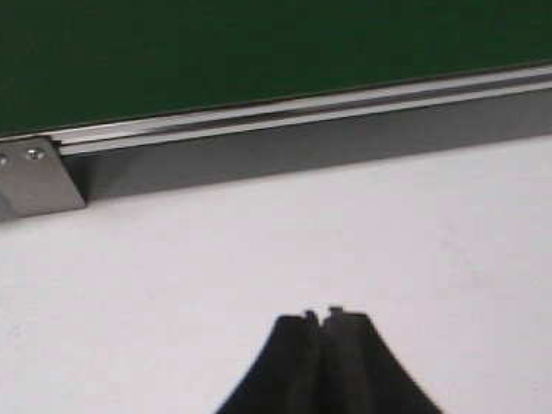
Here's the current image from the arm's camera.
Is the bracket at [25, 171] nearer to the camera than the surface at [482, 164], or the other way round? Going with the bracket at [25, 171].
Give me the depth of the surface at [369, 287]. Estimated at 14.2 inches.
Say which is more distant from the camera: the surface at [480, 394] or the surface at [157, 171]. It's the surface at [157, 171].
In this image, is the surface at [341, 250] over 30 inches away from the camera? Answer yes or no. No.
